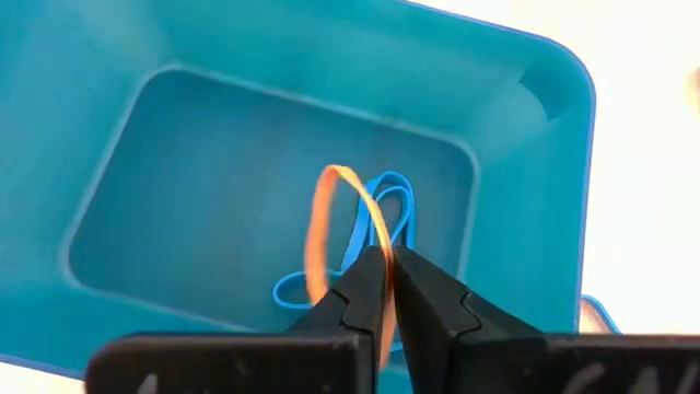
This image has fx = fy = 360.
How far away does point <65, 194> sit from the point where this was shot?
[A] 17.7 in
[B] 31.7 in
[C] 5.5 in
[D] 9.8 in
C
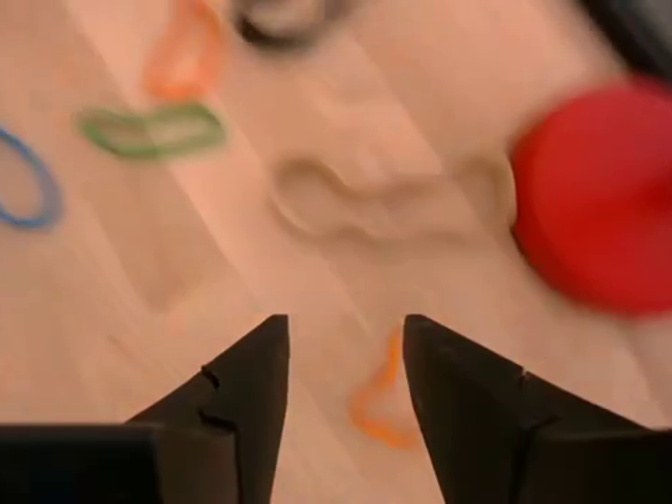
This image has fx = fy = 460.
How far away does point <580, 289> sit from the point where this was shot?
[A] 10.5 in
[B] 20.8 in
A
